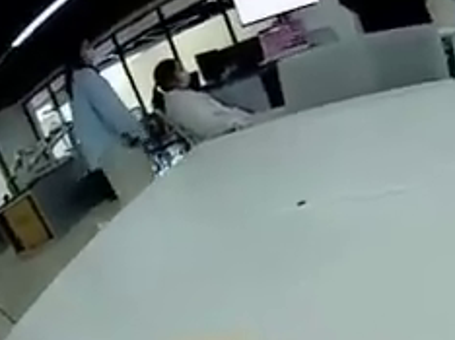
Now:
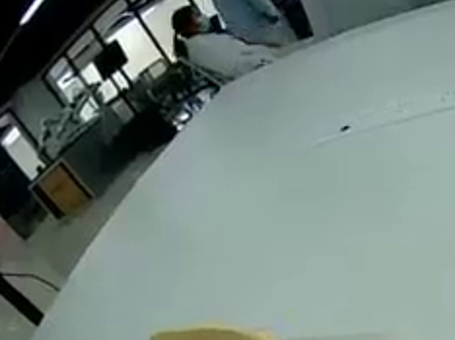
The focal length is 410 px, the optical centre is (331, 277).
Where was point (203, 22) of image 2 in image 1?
[183, 77]
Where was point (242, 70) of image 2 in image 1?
[214, 131]
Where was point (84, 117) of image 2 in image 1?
[56, 154]
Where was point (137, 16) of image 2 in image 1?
[121, 60]
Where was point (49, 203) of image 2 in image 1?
[11, 234]
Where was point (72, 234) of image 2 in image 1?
[32, 268]
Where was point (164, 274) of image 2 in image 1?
[123, 322]
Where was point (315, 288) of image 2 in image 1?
out of view
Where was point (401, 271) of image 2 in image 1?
[345, 338]
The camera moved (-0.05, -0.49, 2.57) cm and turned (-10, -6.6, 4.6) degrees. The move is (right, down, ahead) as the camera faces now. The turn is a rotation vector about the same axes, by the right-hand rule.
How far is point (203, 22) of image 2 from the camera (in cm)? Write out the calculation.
Same point in image 1: (183, 77)
Lens distortion: too large to triangulate
Estimated depth ≈ 194.8 cm
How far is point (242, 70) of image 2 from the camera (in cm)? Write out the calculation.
Same point in image 1: (214, 131)
Lens distortion: too large to triangulate
Estimated depth ≈ 201.8 cm
